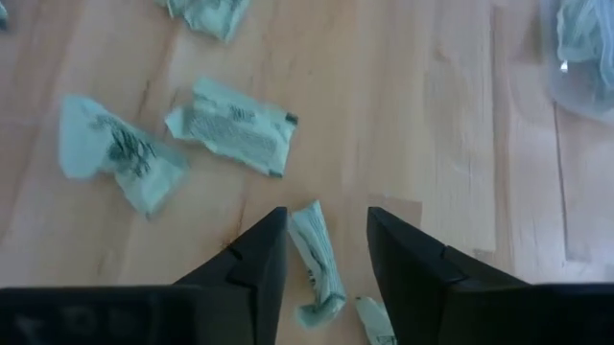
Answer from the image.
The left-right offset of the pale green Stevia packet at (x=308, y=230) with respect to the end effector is 0.4 inches left.
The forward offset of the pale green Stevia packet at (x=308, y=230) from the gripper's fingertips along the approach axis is 1.0 inches.
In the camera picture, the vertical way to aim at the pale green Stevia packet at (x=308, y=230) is down.
